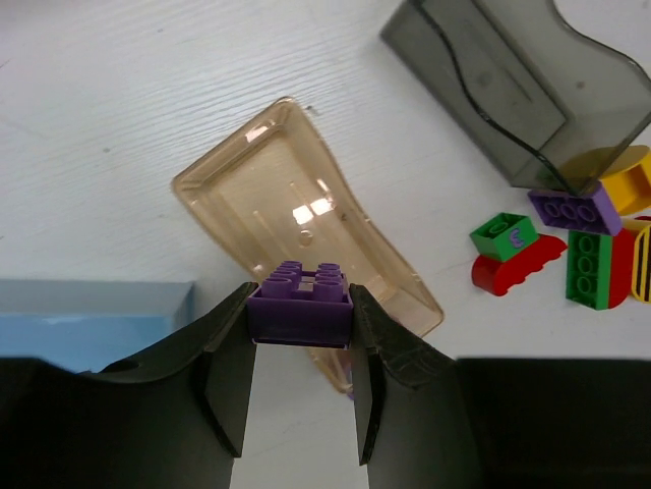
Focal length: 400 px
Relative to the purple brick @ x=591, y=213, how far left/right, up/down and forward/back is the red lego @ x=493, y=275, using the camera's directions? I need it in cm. 5.9 centimeters left, 4.3 centimeters down, 1.8 centimeters forward.
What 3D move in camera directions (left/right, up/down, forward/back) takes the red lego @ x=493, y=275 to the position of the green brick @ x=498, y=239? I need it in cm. 0.0 centimeters right, 2.5 centimeters up, 0.7 centimeters back.
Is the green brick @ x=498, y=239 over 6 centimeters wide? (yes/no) No.
